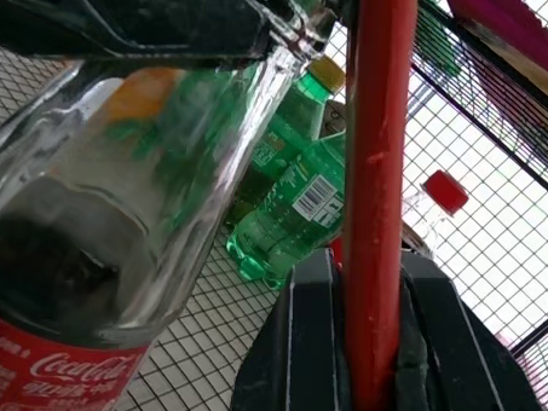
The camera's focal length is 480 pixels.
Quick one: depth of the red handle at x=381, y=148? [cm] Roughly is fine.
6 centimeters
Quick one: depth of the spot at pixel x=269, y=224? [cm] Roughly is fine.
34 centimeters
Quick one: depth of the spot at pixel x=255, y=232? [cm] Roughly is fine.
34 centimeters
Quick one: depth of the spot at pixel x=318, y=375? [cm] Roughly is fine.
6 centimeters
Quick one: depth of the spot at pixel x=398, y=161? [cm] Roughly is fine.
6 centimeters
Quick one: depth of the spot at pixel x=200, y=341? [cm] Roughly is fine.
25 centimeters
